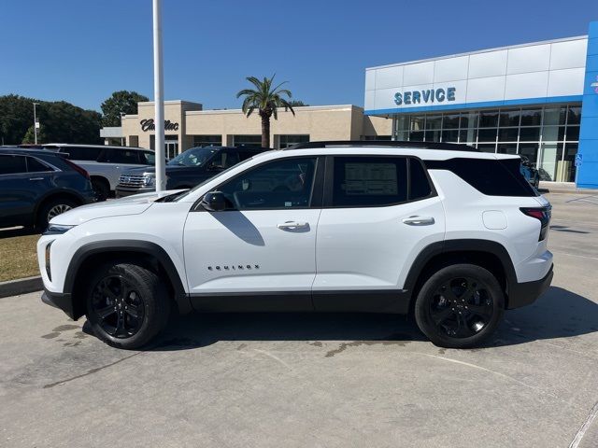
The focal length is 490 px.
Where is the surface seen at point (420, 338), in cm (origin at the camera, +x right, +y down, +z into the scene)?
(117, 110, 468)

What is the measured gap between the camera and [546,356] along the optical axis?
429 centimetres

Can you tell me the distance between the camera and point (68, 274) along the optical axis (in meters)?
4.18

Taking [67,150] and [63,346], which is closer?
[63,346]

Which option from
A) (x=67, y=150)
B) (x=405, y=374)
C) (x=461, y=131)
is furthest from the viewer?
(x=461, y=131)

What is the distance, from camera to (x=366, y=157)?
4.41 m

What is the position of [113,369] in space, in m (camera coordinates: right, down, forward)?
(-1.51, 1.18, 3.97)

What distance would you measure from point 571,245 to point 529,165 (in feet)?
52.7

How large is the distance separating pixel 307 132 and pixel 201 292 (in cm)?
4200

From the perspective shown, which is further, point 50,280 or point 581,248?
point 581,248

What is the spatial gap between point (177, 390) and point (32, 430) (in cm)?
95

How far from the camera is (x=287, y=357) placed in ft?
13.8

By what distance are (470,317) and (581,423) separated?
131cm

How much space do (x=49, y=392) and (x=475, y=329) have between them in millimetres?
3505

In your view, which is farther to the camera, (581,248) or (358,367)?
(581,248)

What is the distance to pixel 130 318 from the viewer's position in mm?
4340

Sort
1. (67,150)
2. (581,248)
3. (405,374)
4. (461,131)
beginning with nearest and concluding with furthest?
(405,374) < (581,248) < (67,150) < (461,131)

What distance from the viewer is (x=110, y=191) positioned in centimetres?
1477

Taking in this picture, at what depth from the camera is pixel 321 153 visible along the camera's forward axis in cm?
441

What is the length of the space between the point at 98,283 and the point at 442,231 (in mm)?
3030

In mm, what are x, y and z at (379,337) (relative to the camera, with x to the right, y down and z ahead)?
(774, 1087, 4680)

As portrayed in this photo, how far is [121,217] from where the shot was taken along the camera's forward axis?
4.19 m

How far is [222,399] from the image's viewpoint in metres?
3.49
